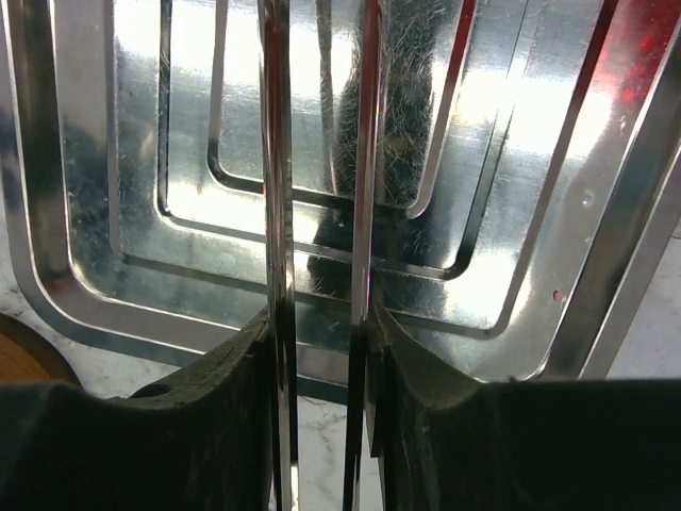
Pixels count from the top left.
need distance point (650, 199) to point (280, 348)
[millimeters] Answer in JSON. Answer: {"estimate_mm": 138}
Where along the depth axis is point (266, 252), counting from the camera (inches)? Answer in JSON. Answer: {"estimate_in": 6.9}
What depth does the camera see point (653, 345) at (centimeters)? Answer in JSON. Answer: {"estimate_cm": 17.1}
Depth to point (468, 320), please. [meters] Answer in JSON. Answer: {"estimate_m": 0.177}
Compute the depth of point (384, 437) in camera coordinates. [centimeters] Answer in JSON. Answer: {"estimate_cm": 8.2}
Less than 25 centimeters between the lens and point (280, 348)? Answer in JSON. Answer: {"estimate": true}
